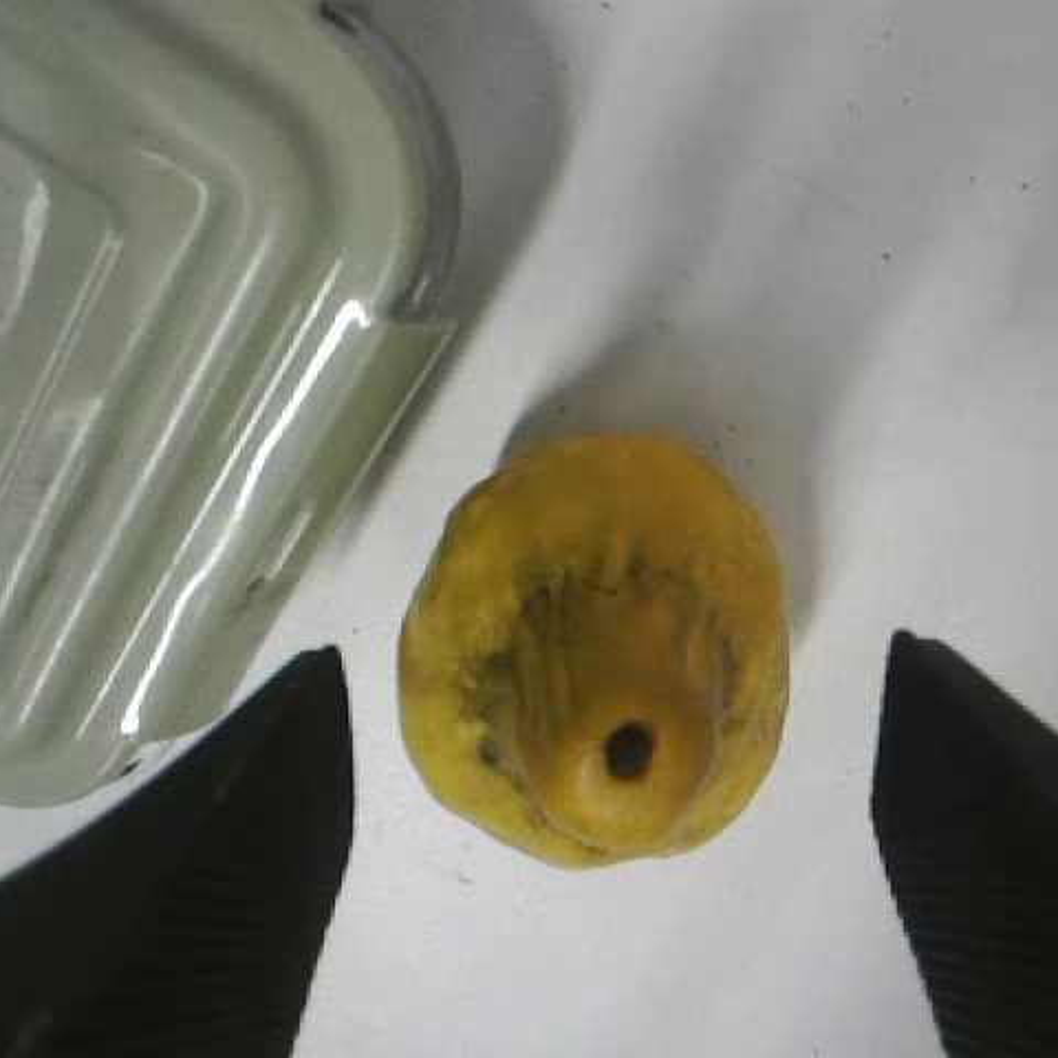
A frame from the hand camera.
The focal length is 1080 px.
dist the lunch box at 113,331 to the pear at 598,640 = 8.1 cm
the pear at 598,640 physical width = 6.3 cm
